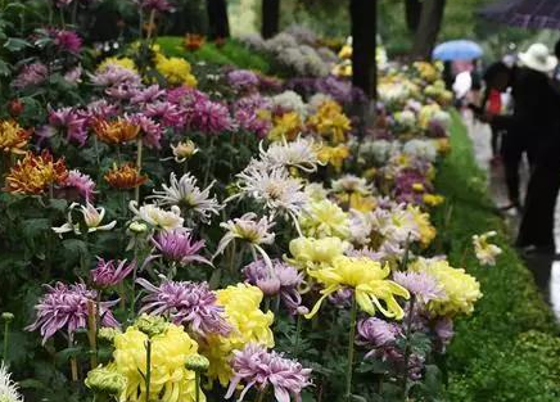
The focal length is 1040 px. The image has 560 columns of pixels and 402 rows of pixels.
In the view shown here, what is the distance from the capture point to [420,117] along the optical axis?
8654 millimetres

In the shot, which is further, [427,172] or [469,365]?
[427,172]

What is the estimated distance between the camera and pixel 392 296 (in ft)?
6.70

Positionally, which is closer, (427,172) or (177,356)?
(177,356)

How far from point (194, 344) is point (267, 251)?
3.36 feet

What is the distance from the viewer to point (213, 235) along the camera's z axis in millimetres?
2897

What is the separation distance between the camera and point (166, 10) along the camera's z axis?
168 inches

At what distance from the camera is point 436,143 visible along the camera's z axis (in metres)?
7.30

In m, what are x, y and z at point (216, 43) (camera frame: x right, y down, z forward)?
(-0.45, -1.12, 7.41)

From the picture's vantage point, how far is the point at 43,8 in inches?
154

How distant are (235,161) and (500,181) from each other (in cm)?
1051

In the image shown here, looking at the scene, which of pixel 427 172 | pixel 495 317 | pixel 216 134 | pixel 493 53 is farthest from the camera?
pixel 493 53

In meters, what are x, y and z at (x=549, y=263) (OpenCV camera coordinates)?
(2.08, 0.49, 7.99)

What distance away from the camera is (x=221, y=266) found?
246cm

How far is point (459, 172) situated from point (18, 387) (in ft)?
26.7

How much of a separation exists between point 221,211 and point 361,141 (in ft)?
10.2

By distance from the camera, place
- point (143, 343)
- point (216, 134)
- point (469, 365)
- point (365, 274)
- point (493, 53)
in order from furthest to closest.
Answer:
1. point (493, 53)
2. point (469, 365)
3. point (216, 134)
4. point (365, 274)
5. point (143, 343)

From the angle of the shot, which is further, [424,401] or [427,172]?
[427,172]

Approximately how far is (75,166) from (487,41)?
74.2 metres

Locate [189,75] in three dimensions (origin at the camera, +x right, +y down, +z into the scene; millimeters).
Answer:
(-381, -530, 4398)

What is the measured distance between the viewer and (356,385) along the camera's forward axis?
240cm

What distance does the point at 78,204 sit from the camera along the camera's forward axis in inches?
92.4

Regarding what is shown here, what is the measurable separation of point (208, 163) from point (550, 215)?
5645 millimetres
